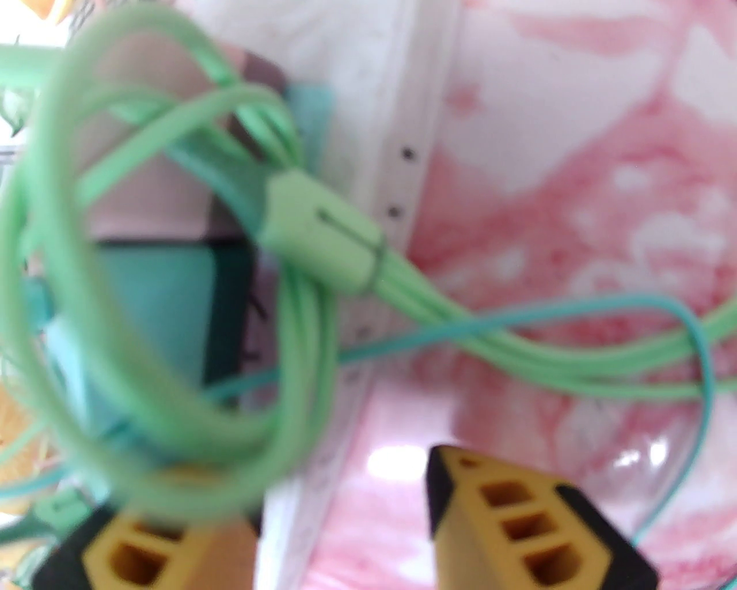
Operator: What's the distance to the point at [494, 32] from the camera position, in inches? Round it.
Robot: approx. 3 in
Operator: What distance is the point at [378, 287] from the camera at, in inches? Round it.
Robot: approx. 3 in
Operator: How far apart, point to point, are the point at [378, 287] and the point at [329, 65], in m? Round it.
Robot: approx. 0.05 m
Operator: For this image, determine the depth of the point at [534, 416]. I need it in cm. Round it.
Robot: approx. 9 cm
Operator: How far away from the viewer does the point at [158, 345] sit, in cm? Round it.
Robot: approx. 7 cm
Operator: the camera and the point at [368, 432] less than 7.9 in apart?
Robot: yes
